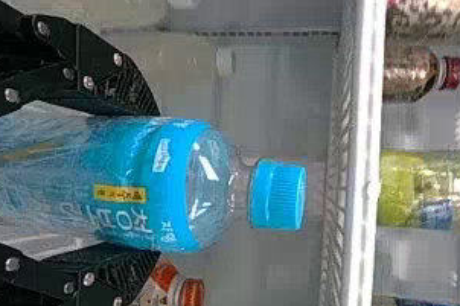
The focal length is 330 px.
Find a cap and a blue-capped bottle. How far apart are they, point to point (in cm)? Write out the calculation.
Cap: at (279, 177), depth ≈ 15.5 cm
Blue-capped bottle: at (140, 181), depth ≈ 14.1 cm
Offset across the image ≈ 5.9 cm
Depth offset = 15.5 − 14.1 = 1.4 cm
Distance = √(offset across the image² + depth offset²) = √(5.9² + 1.4²) = 6.1 cm
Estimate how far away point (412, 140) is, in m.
0.503
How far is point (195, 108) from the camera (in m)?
0.538
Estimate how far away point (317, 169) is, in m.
0.502
